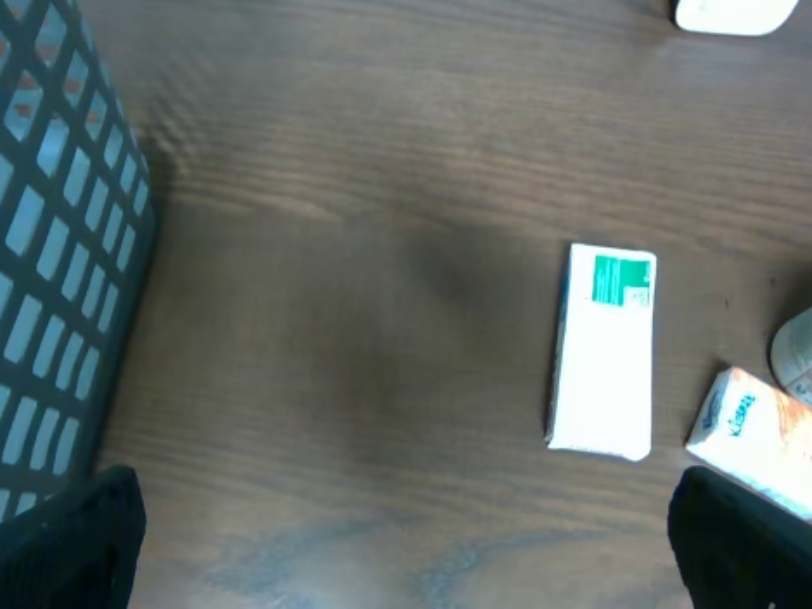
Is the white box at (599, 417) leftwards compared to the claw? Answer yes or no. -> No
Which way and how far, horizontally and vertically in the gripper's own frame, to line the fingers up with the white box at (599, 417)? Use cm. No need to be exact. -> It's 10 cm to the right and 12 cm down in the gripper's frame.
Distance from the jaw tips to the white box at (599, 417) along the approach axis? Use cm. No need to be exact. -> The white box at (599, 417): 17 cm.
